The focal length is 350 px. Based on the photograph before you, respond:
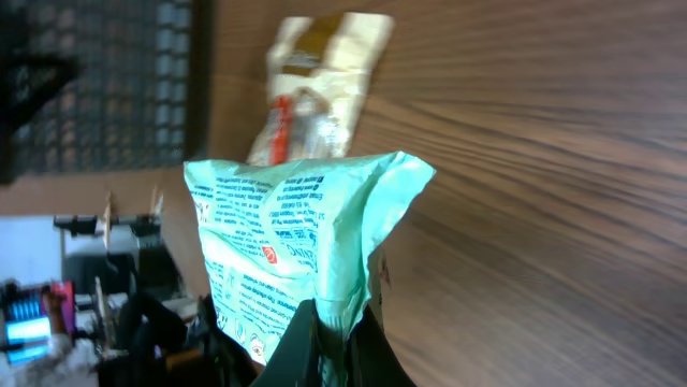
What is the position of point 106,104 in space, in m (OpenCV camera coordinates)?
(-0.322, -0.120, 0.476)

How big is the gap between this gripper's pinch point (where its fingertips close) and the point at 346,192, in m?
0.035

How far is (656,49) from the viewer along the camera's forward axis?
14.2 centimetres

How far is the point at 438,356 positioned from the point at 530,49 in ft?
0.628

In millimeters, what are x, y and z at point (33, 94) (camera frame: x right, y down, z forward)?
(-277, -88, 312)

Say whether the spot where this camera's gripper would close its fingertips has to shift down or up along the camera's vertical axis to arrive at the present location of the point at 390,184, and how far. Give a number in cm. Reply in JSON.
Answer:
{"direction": "up", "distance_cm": 3.7}

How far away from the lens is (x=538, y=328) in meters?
0.179

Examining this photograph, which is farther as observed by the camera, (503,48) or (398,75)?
(398,75)

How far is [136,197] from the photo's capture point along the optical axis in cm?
86.5

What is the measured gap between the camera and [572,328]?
0.167 m

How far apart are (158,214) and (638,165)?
0.983 meters

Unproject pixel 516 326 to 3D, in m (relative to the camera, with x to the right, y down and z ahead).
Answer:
(0.096, 0.073, 0.188)

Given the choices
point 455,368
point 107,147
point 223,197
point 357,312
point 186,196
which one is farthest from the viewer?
point 186,196

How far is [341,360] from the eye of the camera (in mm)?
81

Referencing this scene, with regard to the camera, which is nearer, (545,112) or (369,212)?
(369,212)

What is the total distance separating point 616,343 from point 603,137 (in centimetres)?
9.2

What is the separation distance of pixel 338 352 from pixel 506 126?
161mm

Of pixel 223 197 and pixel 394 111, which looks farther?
pixel 394 111

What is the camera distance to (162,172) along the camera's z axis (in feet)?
2.909

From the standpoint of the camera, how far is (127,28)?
47.4 cm

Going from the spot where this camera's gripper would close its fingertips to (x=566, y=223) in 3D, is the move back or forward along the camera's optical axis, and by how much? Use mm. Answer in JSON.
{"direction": "forward", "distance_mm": 74}

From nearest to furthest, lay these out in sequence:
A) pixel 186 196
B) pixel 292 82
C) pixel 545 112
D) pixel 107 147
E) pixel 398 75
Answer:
pixel 545 112, pixel 398 75, pixel 292 82, pixel 107 147, pixel 186 196

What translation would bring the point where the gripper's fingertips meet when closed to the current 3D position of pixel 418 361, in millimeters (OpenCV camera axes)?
(54, 84, 148)

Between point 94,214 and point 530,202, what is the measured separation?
92.4cm

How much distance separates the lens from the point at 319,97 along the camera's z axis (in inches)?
11.30

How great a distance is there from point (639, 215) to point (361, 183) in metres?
0.135

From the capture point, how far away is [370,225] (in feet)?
0.295
